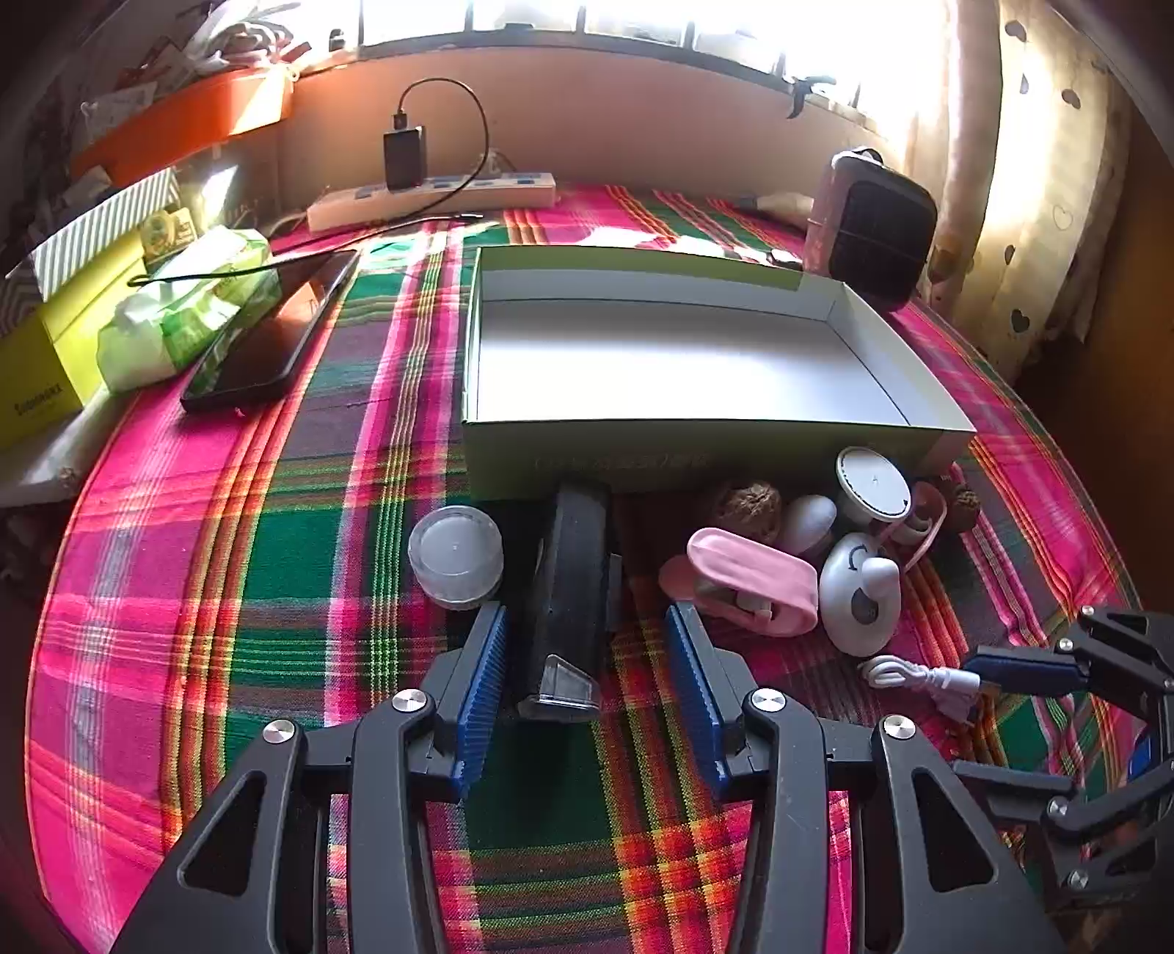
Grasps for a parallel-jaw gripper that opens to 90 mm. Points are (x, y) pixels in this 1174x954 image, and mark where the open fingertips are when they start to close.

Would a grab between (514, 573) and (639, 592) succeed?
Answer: Yes

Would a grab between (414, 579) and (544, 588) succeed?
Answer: No

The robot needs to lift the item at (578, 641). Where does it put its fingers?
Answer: [[503, 596], [639, 607]]

